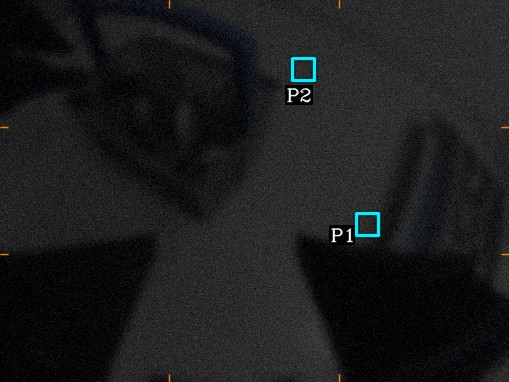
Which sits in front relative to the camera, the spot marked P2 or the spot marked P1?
the spot marked P1
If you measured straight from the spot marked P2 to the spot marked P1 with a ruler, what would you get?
12.1 inches
